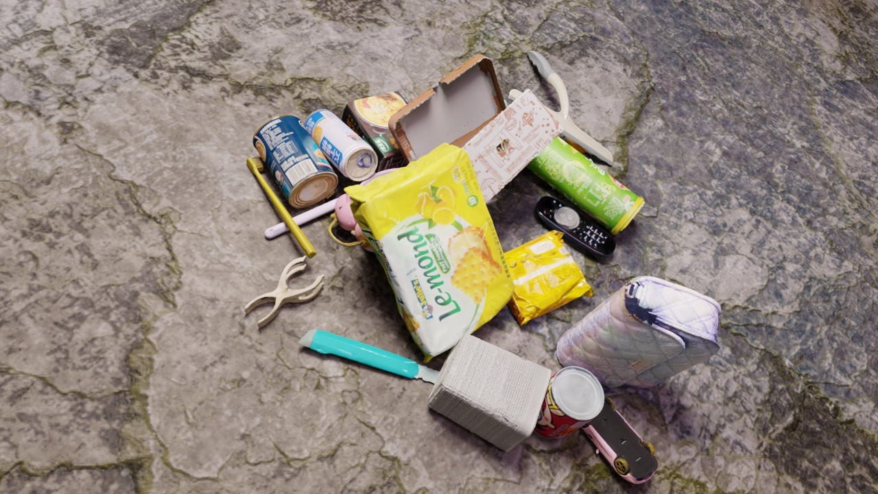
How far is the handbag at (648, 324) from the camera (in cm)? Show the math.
Edges: (556, 348), (719, 348)
Physical size parallel to the image plane ≈ 20.3 cm
Apparent size = 719 - 556 = 163 px
Focal length ≈ 630 px
Depth = focal length × physical size / apparent size = 630 × 20.3 / 163 = 78.5 cm
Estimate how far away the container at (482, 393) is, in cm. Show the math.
Edges: (438, 371), (538, 415)
Physical size parallel to the image plane ≈ 13.0 cm
Apparent size = √((538 - 438)² + (415 - 371)²) = 109 px
Depth = focal length × physical size / apparent size = 630 × 13.0 / 109 = 75.1 cm
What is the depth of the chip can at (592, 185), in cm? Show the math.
Edges: (542, 150), (632, 219)
Physical size parallel to the image plane ≈ 17.8 cm
Apparent size = √((632 - 542)² + (219 - 150)²) = 113 px
Depth = focal length × physical size / apparent size = 630 × 17.8 / 113 = 99.2 cm
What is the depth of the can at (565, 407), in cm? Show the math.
Edges: (578, 366), (555, 439)
Physical size parallel to the image plane ≈ 9.2 cm
Apparent size = √((578 - 555)² + (439 - 366)²) = 77 px
Depth = focal length × physical size / apparent size = 630 × 9.2 / 77 = 75.3 cm
